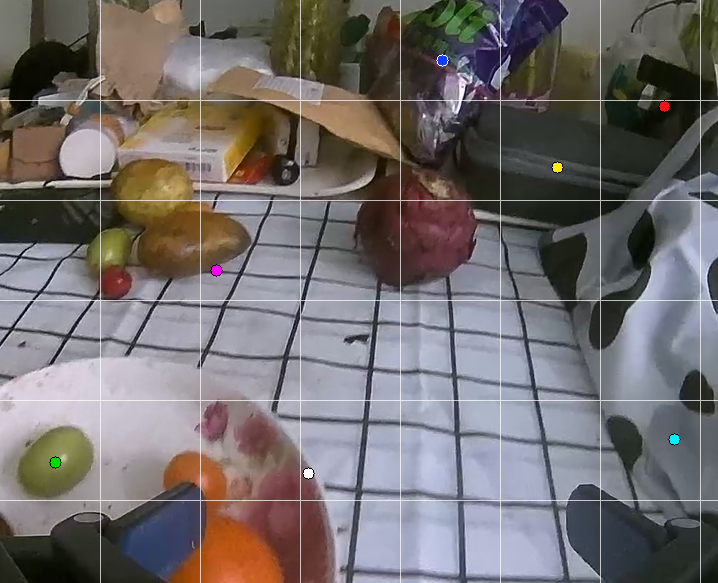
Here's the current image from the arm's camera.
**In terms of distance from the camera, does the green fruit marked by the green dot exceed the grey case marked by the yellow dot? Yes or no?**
no

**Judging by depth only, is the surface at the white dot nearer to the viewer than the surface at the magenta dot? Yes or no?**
yes

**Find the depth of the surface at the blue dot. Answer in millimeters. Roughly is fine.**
Depth: 444 millimetres.

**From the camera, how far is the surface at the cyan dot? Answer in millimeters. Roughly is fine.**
I'd estimate 251 millimetres.

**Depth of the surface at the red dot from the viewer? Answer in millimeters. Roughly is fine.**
About 487 millimetres from the camera.

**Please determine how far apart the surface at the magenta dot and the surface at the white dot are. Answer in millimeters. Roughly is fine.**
Around 201 millimetres.

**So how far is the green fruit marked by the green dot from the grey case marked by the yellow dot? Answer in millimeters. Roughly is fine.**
Straight line: 374 millimetres.

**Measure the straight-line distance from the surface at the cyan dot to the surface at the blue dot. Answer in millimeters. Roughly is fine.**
Approximately 352 millimetres.

